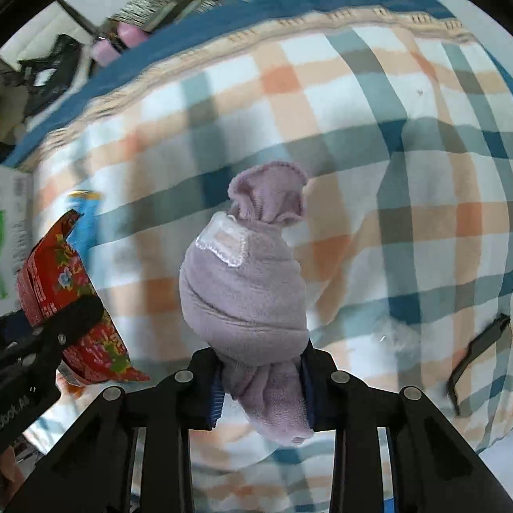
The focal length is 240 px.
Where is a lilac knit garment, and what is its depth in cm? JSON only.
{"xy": [242, 283], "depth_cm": 8.6}
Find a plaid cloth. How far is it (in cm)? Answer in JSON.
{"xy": [425, 229], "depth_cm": 17.6}
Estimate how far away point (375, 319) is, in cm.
19.7
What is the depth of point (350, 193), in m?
0.179
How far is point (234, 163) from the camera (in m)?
0.186
